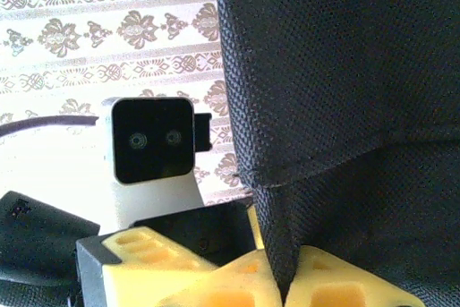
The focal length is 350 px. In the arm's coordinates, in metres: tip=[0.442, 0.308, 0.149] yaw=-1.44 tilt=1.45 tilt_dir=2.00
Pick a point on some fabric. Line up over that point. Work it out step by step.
Fabric: at (374, 183)
Where the gripper would land: (449, 243)
Gap right in the picture ~ -0.016 m
Gap up in the picture ~ 0.009 m
Picture right, in the arm's axes = (cos(yaw), sin(yaw)) = (cos(-1.44), sin(-1.44)) = (0.130, -0.991)
Picture up, in the arm's axes = (-sin(yaw), cos(yaw)) = (0.991, 0.130)
Move = gap right * picture right + gap up * picture up = -0.016 * (0.130, -0.991) + 0.009 * (0.991, 0.130) = (0.007, 0.017) m
Goal = tip + move = (0.442, 0.308) + (0.007, 0.017) = (0.449, 0.325) m
Distance to move = sqrt(0.007**2 + 0.017**2) = 0.018 m
Lined up to begin with (within 0.02 m)? 0.018 < 0.02, so yes
